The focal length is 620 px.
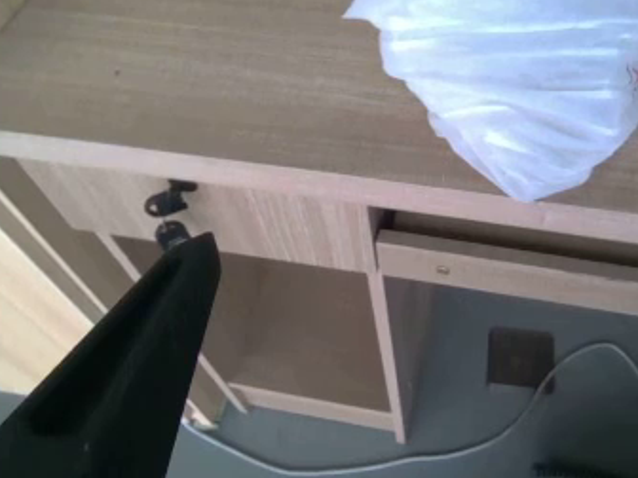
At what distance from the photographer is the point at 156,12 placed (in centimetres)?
50.4

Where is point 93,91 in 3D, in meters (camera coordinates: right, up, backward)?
(-0.154, 0.101, -0.458)

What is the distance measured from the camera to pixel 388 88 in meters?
0.421

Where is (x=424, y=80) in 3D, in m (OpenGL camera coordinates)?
(0.059, 0.087, -0.343)

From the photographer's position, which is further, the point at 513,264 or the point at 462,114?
the point at 513,264

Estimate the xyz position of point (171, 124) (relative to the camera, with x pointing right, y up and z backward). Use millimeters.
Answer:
(-95, 75, -428)

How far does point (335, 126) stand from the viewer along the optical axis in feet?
1.337

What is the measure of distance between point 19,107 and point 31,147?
0.031 meters

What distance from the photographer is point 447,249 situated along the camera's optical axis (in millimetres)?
450

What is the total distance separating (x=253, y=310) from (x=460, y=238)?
0.556 metres

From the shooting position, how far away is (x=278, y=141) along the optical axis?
15.99 inches

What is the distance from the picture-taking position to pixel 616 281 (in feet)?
1.381

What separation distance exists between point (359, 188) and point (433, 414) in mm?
656

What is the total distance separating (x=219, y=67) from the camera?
456mm

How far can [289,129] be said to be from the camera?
411mm

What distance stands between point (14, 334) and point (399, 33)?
64.0cm

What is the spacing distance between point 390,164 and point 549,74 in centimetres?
10.7

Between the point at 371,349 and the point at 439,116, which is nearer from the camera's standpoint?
the point at 439,116

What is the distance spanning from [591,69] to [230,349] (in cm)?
68.0

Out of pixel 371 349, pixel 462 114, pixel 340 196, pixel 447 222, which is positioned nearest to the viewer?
pixel 462 114

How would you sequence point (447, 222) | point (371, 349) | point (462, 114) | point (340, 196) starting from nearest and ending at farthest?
point (462, 114)
point (340, 196)
point (447, 222)
point (371, 349)

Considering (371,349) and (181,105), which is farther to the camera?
(371,349)

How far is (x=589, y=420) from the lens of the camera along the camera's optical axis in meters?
0.897
